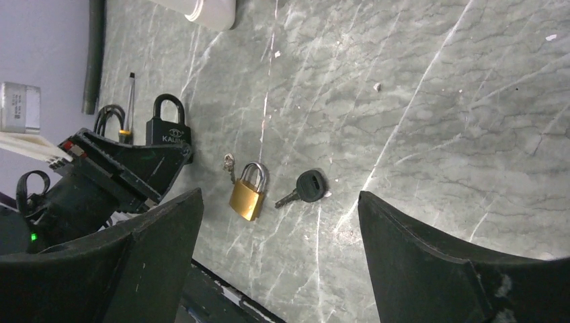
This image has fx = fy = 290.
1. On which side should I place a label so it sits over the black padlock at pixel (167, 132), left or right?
left
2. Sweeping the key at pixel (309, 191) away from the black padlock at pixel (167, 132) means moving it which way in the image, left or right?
right
